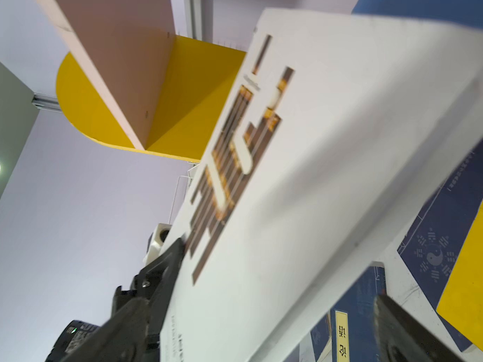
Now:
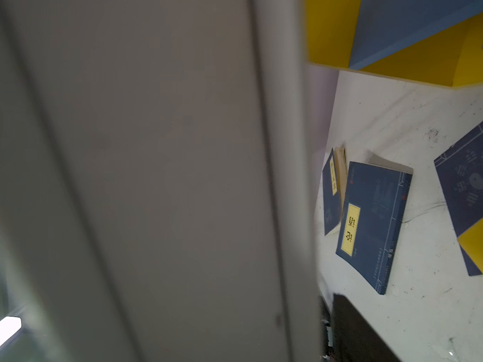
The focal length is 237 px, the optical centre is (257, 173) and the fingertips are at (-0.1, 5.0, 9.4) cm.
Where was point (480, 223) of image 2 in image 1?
[446, 290]
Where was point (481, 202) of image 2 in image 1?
[443, 276]
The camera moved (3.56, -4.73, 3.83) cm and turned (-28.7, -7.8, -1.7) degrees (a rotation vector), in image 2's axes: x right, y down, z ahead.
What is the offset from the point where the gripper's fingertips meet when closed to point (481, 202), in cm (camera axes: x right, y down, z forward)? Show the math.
Same point in image 1: (443, 276)
Lens distortion: small, but non-square pixels can throw off triangulation
Estimated depth ≈ 23.6 cm
Right of the camera ≈ 22.5 cm
Down from the camera ≈ 2.8 cm
From the fingertips = (right, down, depth) − fingertips = (22.5, 2.8, 23.6) − (-0.1, 5.0, 9.4) = (22.6, -2.2, 14.2) cm
Between the fingers? no
